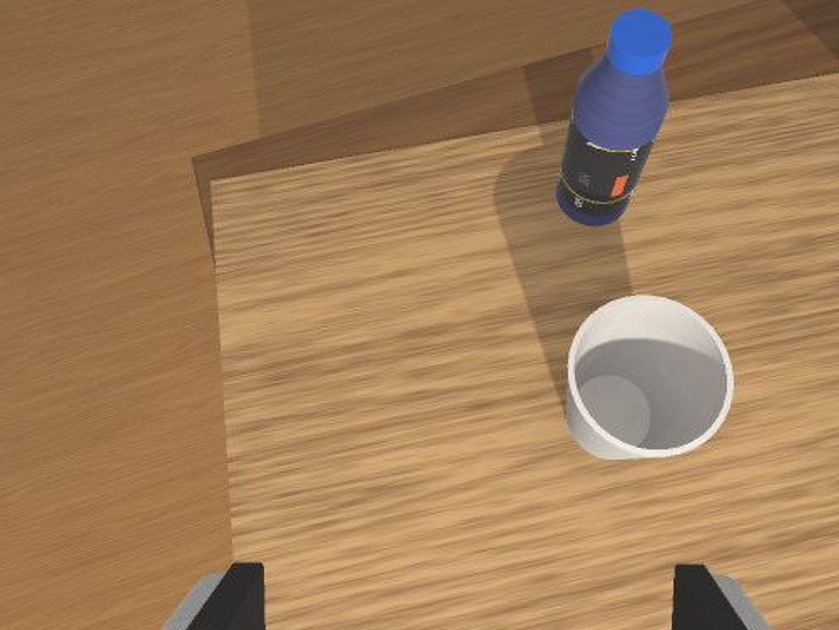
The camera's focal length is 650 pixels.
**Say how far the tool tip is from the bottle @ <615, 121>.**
I estimate 27.9 cm.

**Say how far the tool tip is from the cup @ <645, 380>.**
I estimate 28.6 cm.

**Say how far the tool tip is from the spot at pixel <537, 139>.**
I estimate 39.6 cm.

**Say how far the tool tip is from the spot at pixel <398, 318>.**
I estimate 31.0 cm.

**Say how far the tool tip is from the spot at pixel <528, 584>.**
I estimate 26.8 cm.

